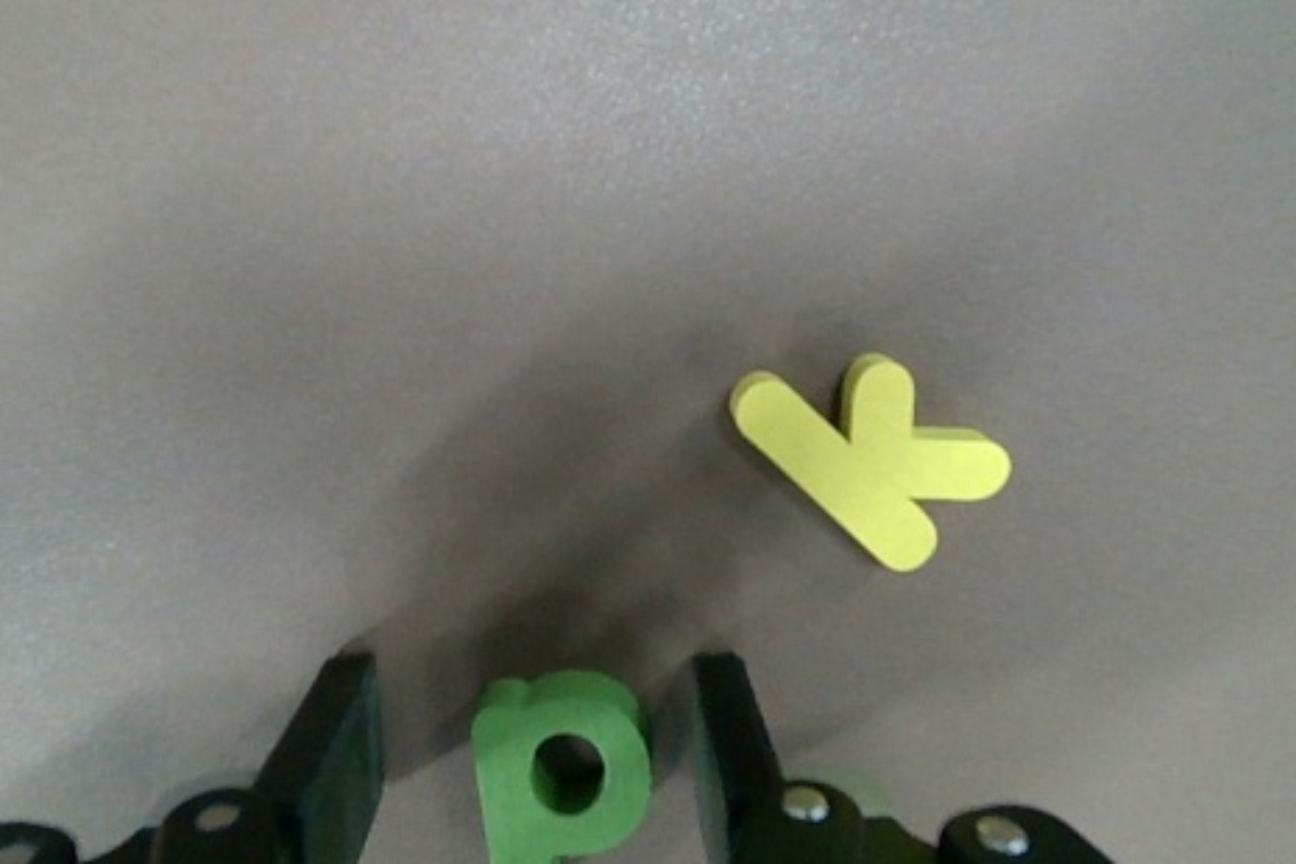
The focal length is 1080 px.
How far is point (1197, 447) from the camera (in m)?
0.15
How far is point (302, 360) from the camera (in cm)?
14.7
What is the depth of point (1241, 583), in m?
0.15
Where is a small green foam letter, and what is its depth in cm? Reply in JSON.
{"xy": [561, 745], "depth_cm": 15.4}
